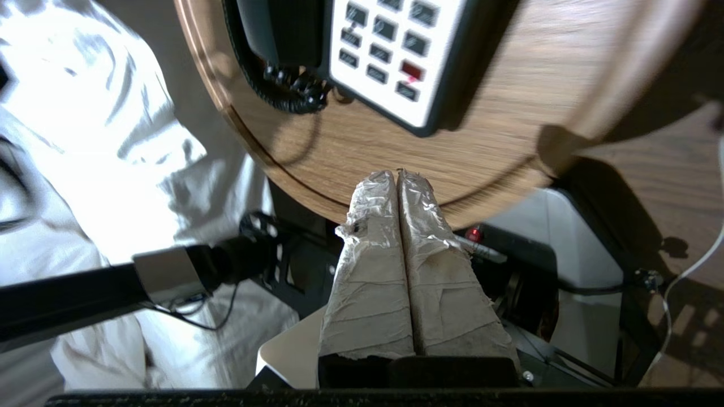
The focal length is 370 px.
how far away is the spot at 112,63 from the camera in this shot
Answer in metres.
Along the camera's viewing axis, the spot at 112,63 is 0.564 m out.
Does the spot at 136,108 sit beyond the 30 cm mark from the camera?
yes
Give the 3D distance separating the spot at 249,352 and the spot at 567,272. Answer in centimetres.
Straight-line distance, the spot at 249,352 to the spot at 567,272: 83.3 cm.
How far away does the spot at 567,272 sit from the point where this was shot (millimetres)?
From the viewpoint of this photo, the spot at 567,272 is 567 mm away.
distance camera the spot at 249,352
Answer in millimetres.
The camera sees the spot at 249,352 at a depth of 1006 mm.
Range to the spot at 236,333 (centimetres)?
Relative to the camera, the spot at 236,333 sits at a depth of 96.1 cm.
